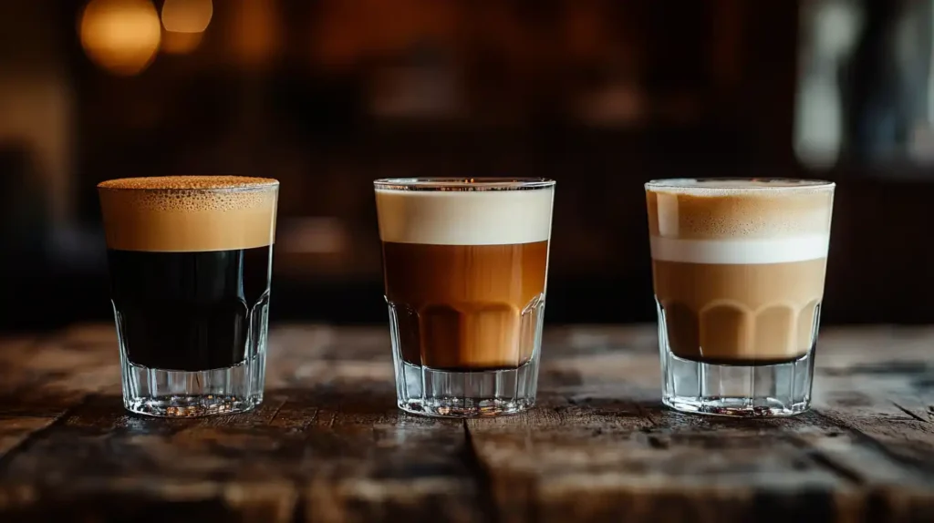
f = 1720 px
Quick one: is the dark coffee drink at pixel (190, 288) under 10 centimetres wide? Yes or no?
Yes
need width of the creamy beige coffee at pixel (740, 266)
Answer in centimeters. Digits only.
7.0
The glass cup at pixel (466, 290) — how long is it in centimeters? Digits only.
8.9
Would you say the glass cup at pixel (466, 290) is wider than 10 centimetres? Yes or no?
No
What's the depth of the creamy beige coffee at pixel (740, 266) in this frame in centimeters? Digits only.
64.4
